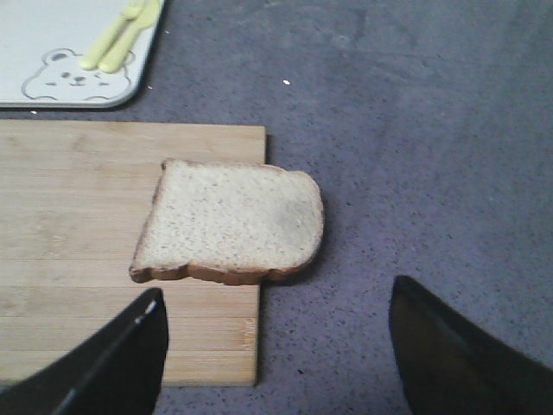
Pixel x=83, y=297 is 1.5cm above the work surface.
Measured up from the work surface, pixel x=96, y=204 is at 1.5cm.
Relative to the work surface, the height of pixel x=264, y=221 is 3.2cm.
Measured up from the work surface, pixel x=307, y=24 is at 0.0cm.
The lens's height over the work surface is 30.6cm.
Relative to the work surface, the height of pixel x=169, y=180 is 3.3cm.
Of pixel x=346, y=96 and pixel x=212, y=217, pixel x=346, y=96 is lower.
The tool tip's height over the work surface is 19.4cm.
